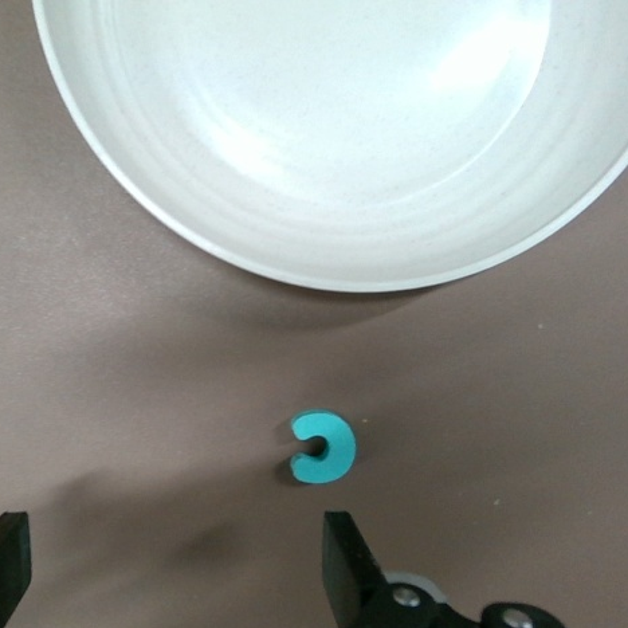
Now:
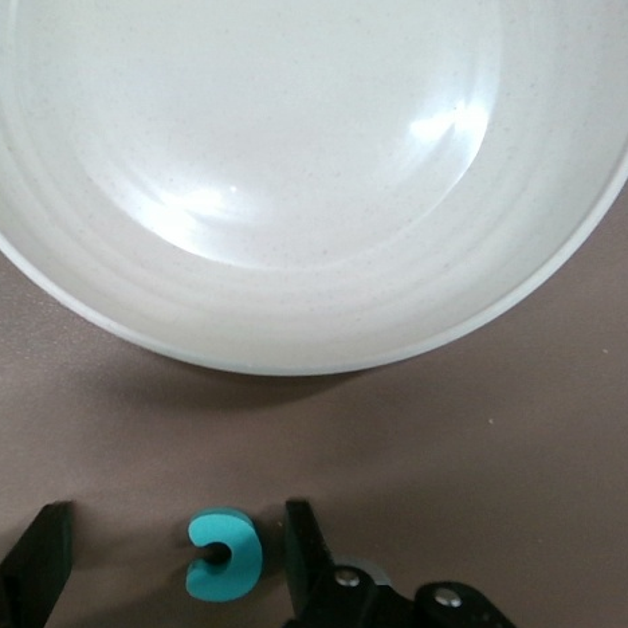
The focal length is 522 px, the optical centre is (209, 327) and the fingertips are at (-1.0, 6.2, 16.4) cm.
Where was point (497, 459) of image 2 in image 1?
[545, 358]
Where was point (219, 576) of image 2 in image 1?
[321, 462]
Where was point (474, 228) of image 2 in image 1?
[527, 160]
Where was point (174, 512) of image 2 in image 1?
[274, 417]
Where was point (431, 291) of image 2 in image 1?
[491, 217]
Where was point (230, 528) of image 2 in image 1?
[326, 423]
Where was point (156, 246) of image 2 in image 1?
[251, 190]
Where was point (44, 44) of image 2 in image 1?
[142, 14]
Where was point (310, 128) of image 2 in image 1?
[380, 77]
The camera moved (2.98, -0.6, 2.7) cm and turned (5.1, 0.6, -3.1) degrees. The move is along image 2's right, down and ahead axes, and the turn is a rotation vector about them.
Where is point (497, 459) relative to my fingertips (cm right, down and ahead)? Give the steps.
Match in image 1: (545, 358)
Lens distortion: too large to triangulate
Depth ≈ 15.6 cm
Right of the camera = (x - centre x) × depth / focal length = (497 - 209) × 15.6 / 522 = 8.6 cm
Down from the camera = (y - centre y) × depth / focal length = (459 - 327) × 15.6 / 522 = 3.9 cm
From the fingertips = (right, down, depth) - fingertips = (8.6, 3.9, 15.6) - (-1.0, 6.2, 16.4) = (9.6, -2.3, -0.8) cm
If I closed now, would that point be between the fingertips? no
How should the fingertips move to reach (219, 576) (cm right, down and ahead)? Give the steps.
Match in image 1: (321, 462)
Lens distortion: small
Without the rotation = (321, 462) rotated by (-5.1, -0.6, 3.1) degrees = (309, 518)
Parallax in x = 309 - 219 = 90 px
Pixels from centre = 309 - 209 = 100 px
Depth = (focal length × move right - pixels from centre × move ahead) / parallax = (522 × 2.98 - 100 × 2.7) / 90 = (1555.56 - 270) / 90 = 1285.56 / 90 = 14.3 cm
Right of the camera = (x - centre x) × depth / focal length = (219 - 209) × 14.3 / 522 = 0.3 cm
Down from the camera = (y - centre y) × depth / focal length = (576 - 327) × 14.3 / 522 = 6.8 cm
From the fingertips = (right, down, depth) - fingertips = (0.3, 6.8, 14.3) - (-1.0, 6.2, 16.4) = (1.3, 0.6, -2.1) cm
If I closed now, would that point be between the fingertips? yes
